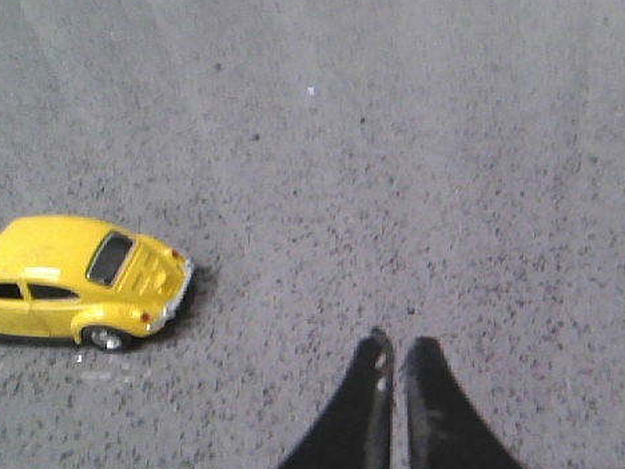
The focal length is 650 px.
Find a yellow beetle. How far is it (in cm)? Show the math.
Position in the image: (100, 285)
Opposite edges: (73, 339), (80, 216)
Apparent size = √((80 - 73)² + (339 - 216)²) = 123 px
Actual size ≈ 4.9 cm
Depth = focal length · actual size / apparent size = 650 · 4.9 / 123 = 25.9 cm
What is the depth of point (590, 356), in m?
0.24
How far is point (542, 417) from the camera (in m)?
0.22
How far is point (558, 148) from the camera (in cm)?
33.0
